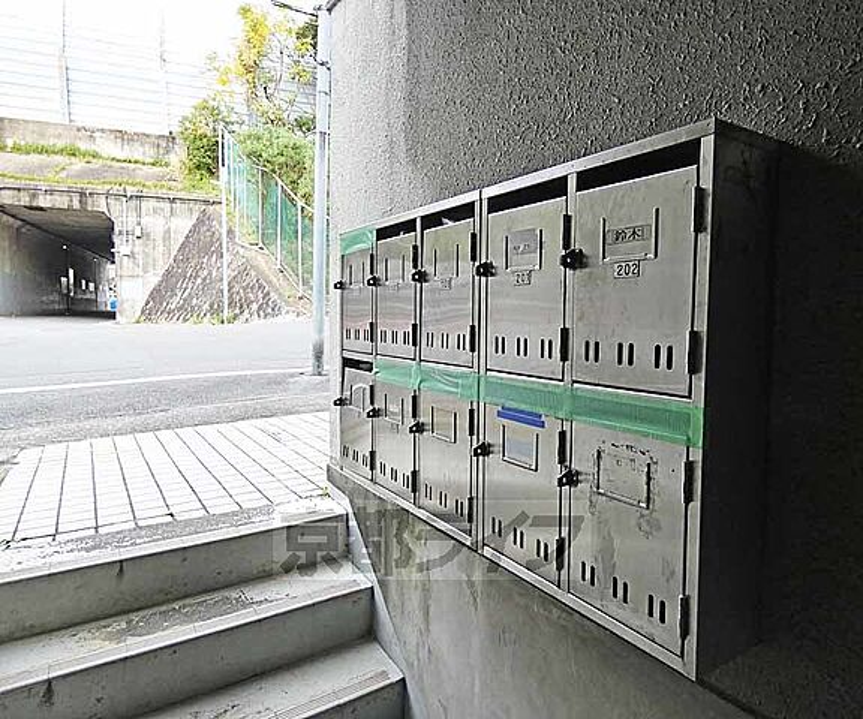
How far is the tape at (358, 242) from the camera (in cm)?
152.1
